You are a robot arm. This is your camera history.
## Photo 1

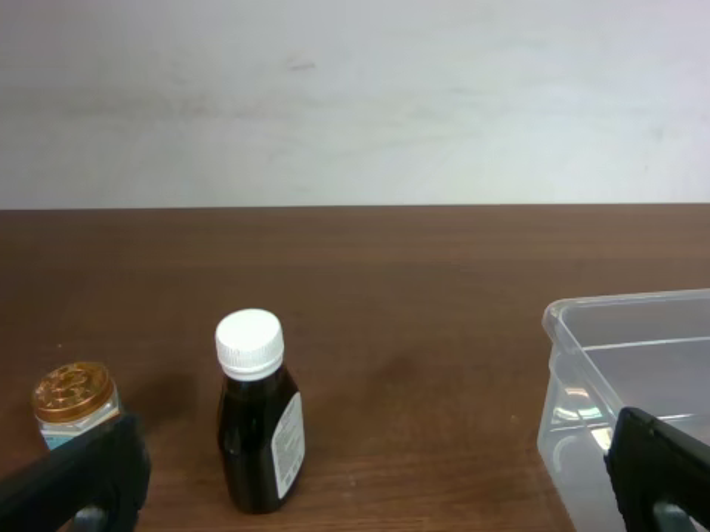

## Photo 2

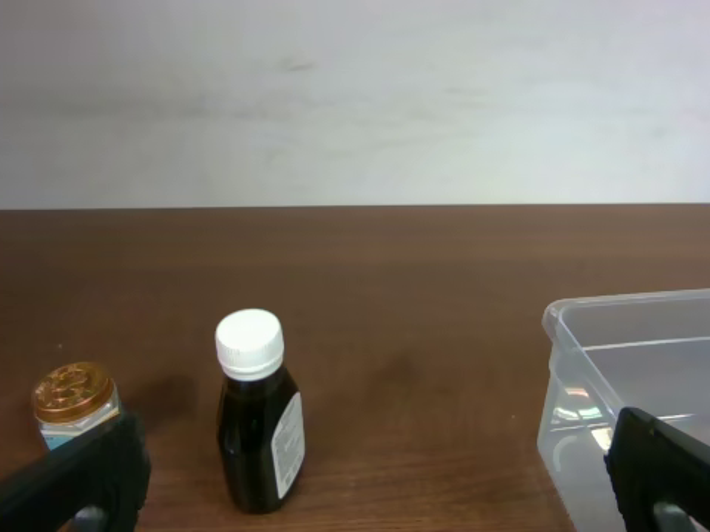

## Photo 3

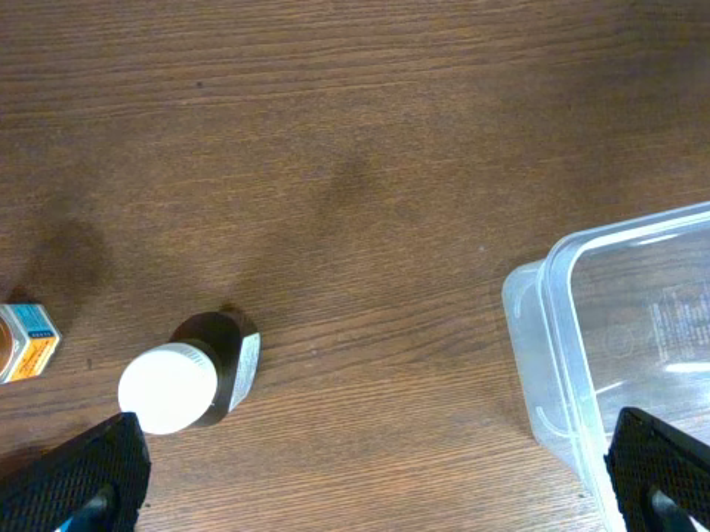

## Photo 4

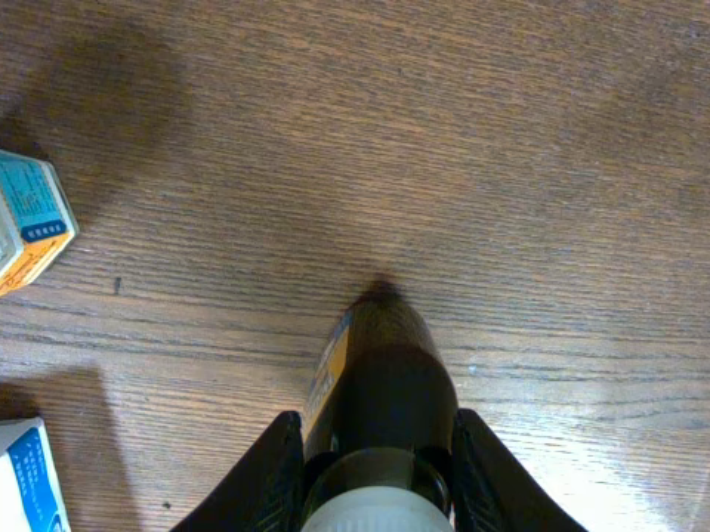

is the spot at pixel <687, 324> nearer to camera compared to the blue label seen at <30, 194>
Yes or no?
No.
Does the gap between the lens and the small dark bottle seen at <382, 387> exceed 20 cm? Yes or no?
No.
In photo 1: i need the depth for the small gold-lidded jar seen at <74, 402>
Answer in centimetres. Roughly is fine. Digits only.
26
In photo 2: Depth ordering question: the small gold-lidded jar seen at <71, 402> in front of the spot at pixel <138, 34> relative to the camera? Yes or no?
Yes.
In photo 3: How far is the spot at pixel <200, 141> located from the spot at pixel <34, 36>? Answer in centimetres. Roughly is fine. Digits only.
12
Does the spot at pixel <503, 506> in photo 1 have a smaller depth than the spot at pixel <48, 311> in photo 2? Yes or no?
Yes.
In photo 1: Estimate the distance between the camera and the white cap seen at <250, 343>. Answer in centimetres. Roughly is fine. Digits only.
21
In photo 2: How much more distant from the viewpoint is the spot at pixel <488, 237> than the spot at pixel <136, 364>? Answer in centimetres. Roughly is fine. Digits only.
18
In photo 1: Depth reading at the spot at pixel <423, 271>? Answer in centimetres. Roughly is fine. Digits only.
48
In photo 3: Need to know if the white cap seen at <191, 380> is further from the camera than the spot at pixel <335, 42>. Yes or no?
No.
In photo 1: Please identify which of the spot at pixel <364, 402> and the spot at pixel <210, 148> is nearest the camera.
spot at pixel <364, 402>
